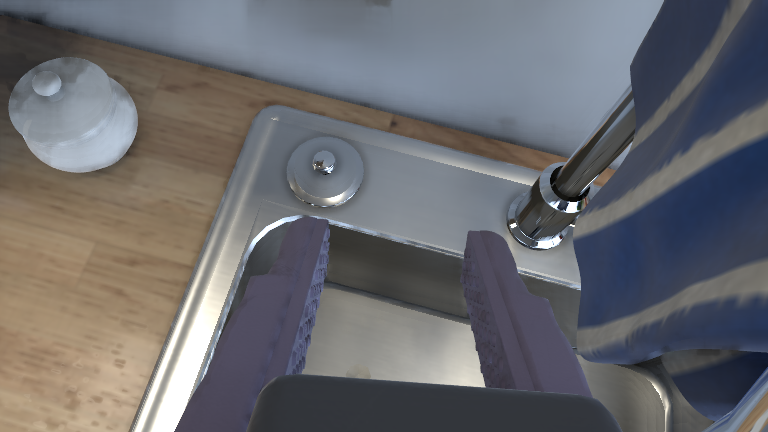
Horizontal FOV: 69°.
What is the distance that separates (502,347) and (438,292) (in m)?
0.465

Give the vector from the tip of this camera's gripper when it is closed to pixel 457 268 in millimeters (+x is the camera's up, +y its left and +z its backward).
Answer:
(-37, -62, -332)

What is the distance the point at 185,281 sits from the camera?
1.507 feet

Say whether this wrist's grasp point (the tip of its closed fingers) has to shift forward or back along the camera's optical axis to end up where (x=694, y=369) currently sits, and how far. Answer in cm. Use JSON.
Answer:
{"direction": "forward", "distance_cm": 3.8}

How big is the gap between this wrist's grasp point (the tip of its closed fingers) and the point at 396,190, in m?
0.327

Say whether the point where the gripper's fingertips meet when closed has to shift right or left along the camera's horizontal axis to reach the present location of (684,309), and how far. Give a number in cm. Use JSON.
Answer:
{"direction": "right", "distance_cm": 8.4}

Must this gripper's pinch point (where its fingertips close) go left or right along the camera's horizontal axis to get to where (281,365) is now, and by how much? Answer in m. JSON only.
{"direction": "left", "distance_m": 0.022}

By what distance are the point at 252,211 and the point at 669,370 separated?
0.349 meters

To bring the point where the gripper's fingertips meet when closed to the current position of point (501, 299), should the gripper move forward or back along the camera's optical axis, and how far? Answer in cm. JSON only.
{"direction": "back", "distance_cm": 4.0}

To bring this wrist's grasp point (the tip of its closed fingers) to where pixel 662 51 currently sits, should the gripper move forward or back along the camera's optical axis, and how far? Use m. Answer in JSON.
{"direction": "forward", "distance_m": 0.073}

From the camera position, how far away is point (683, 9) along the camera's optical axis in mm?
219

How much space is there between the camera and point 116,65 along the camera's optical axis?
1.732 ft

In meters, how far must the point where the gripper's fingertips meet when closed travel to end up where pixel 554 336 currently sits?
0.064

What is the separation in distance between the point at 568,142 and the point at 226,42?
313 mm

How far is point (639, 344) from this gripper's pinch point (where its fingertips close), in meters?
0.091

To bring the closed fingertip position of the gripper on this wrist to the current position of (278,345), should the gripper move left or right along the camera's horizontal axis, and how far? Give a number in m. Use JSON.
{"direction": "left", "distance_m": 0.024}

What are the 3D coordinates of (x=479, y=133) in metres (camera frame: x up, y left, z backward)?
(0.076, -0.088, -0.519)

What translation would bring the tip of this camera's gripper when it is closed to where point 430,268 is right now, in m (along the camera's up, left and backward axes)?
(-0.038, -0.039, -0.349)

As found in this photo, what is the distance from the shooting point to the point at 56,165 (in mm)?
449

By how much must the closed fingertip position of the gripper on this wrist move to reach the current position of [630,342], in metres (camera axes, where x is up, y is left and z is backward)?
(-0.035, -0.083, -0.029)
